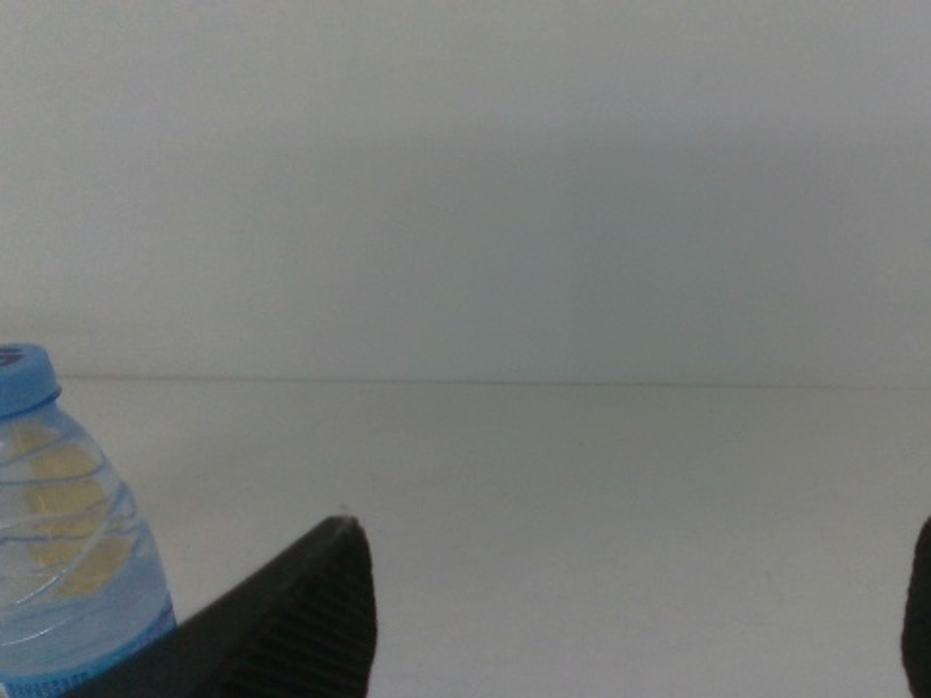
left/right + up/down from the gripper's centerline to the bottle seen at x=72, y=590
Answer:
Left 0.170 m, then down 0.095 m
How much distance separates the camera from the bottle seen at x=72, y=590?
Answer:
About 0.275 m
